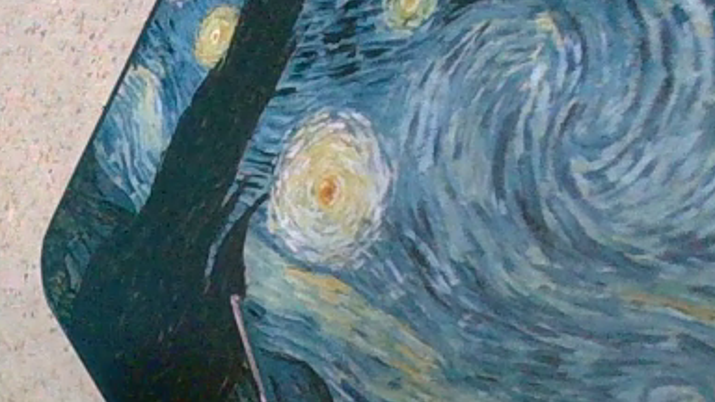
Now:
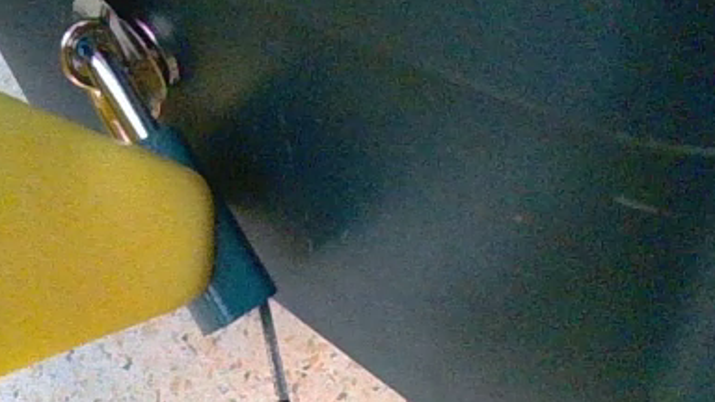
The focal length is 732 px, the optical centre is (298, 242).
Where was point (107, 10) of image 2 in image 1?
out of view
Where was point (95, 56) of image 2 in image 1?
out of view
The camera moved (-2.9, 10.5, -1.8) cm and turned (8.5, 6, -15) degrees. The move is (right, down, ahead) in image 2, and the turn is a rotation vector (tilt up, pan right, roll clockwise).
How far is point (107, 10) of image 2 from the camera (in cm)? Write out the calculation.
Match in image 1: out of view, so can't triangulate
Estimated depth ≈ 10.8 cm
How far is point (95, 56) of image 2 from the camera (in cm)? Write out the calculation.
Match in image 1: out of view, so can't triangulate
Estimated depth ≈ 10.6 cm
